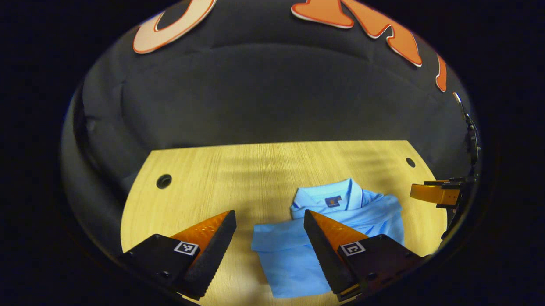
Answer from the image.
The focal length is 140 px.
Question: How far does the camera sit from the point at (279, 232), in centimeters?
Answer: 20.8 cm

Question: How far from the camera would you say the point at (160, 203) is, in centimeters?
Answer: 24.0 cm

Question: For this image, determine the depth of the point at (297, 71). I need it in centimeters.
Answer: 22.4 cm

